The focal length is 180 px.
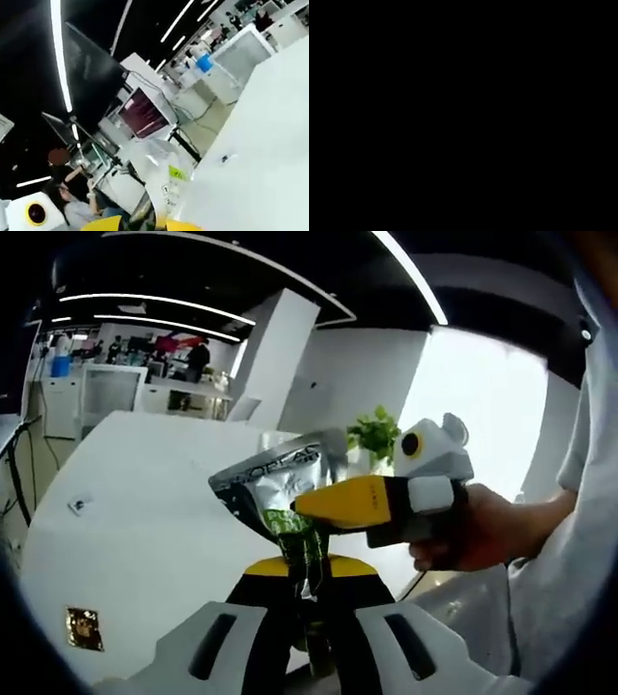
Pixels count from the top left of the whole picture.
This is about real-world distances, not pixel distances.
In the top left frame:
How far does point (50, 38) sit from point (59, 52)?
32.8 centimetres

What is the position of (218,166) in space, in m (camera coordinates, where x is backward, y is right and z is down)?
(-0.498, 0.198, 0.151)

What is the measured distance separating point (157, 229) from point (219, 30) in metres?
6.304

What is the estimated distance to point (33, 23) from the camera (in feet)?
5.371

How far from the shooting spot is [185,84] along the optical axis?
12.056ft

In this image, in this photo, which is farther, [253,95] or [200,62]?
[200,62]

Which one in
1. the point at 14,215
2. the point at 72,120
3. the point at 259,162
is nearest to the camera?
the point at 14,215

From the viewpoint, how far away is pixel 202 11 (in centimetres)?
515.8

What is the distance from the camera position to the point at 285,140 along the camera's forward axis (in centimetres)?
33.7

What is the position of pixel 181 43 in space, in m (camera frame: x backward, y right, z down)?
(-5.640, 0.929, -2.509)

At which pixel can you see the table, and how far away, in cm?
(279,180), 26.5 cm

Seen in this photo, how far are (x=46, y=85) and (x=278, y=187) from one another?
3.519m

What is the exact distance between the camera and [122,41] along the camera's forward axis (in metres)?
4.161

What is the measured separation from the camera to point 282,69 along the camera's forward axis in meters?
0.624

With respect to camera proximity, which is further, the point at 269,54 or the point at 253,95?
the point at 269,54

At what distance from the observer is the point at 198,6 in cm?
507.9

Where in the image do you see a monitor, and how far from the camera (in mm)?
[145,110], 834 mm

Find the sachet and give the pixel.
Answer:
[163,184]

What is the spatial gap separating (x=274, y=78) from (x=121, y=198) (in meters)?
1.686

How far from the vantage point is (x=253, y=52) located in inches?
39.67
